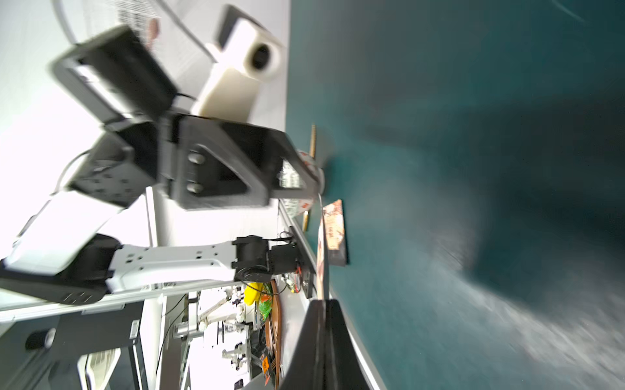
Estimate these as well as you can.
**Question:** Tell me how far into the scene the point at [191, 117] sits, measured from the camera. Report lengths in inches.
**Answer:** About 6.0 inches.

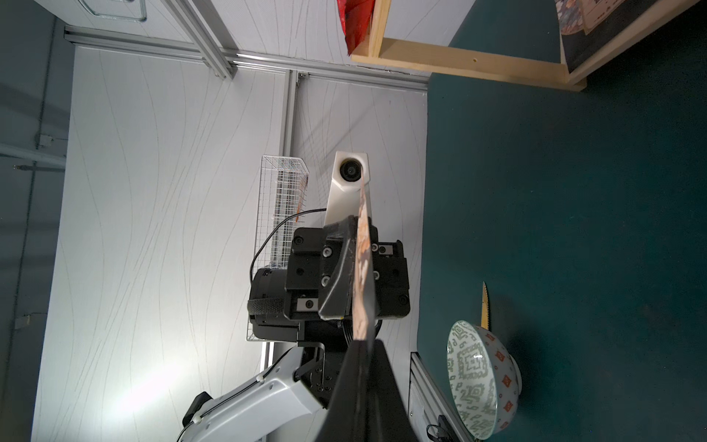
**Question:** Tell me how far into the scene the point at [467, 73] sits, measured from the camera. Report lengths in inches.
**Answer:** About 9.0 inches.

